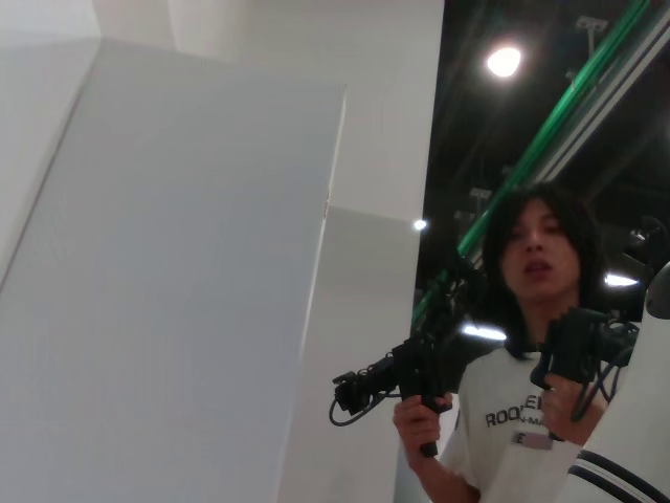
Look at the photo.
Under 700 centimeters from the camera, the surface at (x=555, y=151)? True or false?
true

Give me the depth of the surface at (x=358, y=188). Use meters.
2.158 meters

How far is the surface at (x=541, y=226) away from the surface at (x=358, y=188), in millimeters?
1110 millimeters

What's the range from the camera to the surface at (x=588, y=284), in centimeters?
108.8 centimeters

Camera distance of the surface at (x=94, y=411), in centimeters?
76.6 centimeters

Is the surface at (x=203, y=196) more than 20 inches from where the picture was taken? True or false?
true

